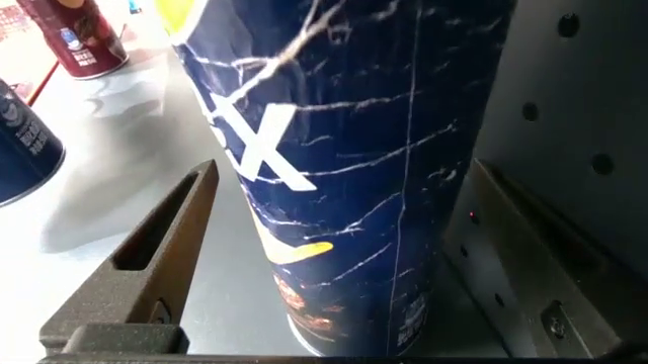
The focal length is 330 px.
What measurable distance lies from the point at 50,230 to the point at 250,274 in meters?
0.155

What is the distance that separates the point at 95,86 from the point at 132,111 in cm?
10.3

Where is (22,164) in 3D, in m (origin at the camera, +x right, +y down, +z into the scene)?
(-0.190, -0.011, 0.209)

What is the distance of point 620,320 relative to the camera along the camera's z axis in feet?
0.219

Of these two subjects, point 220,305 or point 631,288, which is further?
point 220,305

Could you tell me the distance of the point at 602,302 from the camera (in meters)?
0.070

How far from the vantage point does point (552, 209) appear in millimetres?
94

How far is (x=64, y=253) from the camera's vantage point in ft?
0.699

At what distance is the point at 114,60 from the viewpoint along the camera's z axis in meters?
0.405

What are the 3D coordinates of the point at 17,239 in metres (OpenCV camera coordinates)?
(-0.210, 0.040, 0.227)

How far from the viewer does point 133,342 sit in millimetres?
61

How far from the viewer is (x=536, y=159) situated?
0.334ft

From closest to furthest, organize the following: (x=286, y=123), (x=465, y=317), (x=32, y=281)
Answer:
(x=286, y=123), (x=465, y=317), (x=32, y=281)

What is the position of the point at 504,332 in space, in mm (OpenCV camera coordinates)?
(79, 66, 143)

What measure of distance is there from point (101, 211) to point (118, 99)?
0.583 ft

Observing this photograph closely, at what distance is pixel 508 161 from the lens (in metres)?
0.111

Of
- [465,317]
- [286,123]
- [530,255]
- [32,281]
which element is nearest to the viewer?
[286,123]

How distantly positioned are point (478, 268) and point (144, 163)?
0.255m

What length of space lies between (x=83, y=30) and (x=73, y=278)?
30.2 centimetres

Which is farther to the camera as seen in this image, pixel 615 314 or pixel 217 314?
pixel 217 314

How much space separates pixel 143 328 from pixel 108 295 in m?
0.014

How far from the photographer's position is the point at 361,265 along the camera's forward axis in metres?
0.089
